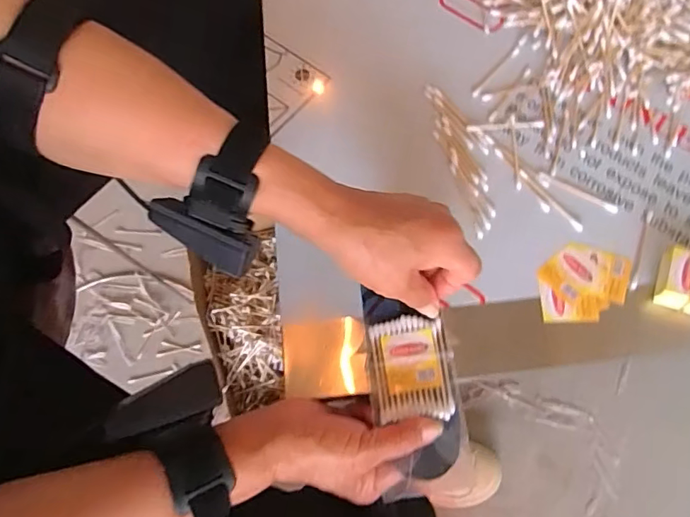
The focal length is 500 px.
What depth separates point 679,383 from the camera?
0.78 meters

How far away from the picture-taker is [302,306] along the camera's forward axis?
0.39 m

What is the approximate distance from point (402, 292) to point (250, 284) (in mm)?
526

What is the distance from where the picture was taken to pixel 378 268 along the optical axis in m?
0.31

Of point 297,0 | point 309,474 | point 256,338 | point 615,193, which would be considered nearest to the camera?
point 309,474

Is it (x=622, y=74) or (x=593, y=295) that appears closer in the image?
(x=593, y=295)

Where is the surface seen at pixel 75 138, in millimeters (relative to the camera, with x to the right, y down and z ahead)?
(-143, -64, 278)

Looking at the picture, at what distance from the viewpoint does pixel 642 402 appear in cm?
77.7

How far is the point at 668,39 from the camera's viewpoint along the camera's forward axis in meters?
0.43

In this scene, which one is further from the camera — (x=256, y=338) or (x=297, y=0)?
(x=256, y=338)

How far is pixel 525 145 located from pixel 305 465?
31.9cm

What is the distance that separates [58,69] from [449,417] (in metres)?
0.32

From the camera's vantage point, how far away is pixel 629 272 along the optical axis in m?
0.38

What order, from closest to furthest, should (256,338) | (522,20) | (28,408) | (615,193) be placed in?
(28,408) < (615,193) < (522,20) < (256,338)

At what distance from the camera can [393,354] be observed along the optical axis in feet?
1.22

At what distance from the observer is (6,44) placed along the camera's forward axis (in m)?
0.25

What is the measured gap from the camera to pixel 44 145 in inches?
11.15

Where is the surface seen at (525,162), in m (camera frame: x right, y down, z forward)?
(0.158, -0.083, 0.422)

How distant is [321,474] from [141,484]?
106mm

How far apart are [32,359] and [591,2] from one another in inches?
21.60

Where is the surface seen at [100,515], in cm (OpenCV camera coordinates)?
(-13.1, 13.9, 27.8)

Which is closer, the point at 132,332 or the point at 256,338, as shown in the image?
the point at 256,338

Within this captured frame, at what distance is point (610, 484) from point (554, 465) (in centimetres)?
8.7
